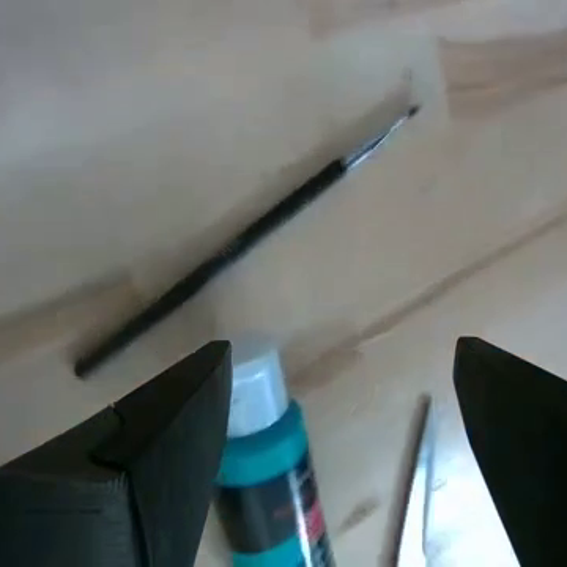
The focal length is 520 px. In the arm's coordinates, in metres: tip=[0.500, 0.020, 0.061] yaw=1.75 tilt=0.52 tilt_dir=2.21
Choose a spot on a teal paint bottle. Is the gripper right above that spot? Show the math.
Teal paint bottle: pixel (268, 504)
Going straight down, the gripper lands at: (246, 312)
Gap right in the picture: about -0.006 m (as if seen from straight overhead; perspective puts the point's pixel right of the landing spot)
Gap up in the picture: about -0.047 m
Picture right, in the arm's axes = (cos(yaw), sin(yaw)) = (cos(1.75), sin(1.75)) = (-0.178, 0.984)
Picture up, in the arm's axes = (-sin(yaw), cos(yaw)) = (-0.984, -0.178)
Move = gap right * picture right + gap up * picture up = -0.006 * (-0.178, 0.984) + (-0.047) * (-0.984, -0.178) = (0.047, 0.002) m
Goal = tip + move = (0.500, 0.020) + (0.047, 0.002) = (0.547, 0.022) m
Length of the move = sqrt(0.047^2 + 0.002^2) = 0.047 m
Lined up (within 0.02 m)? 0.047 >= 0.02, so no
